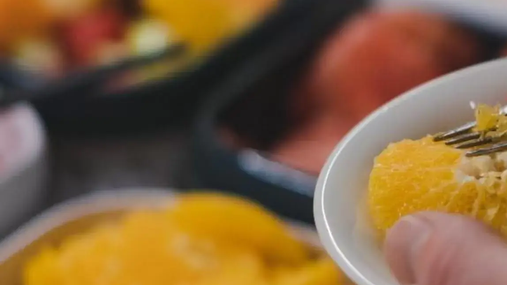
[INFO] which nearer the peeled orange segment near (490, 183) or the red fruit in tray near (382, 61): the peeled orange segment
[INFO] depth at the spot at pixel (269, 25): 100.1 centimeters
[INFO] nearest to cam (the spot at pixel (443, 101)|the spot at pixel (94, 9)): the spot at pixel (443, 101)
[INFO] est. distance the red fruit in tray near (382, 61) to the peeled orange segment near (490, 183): 31.7 centimeters
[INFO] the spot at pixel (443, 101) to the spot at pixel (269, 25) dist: 29.9 centimeters
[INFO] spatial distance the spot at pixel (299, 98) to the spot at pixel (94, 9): 12.3 centimeters
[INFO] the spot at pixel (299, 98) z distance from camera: 96.0 centimeters
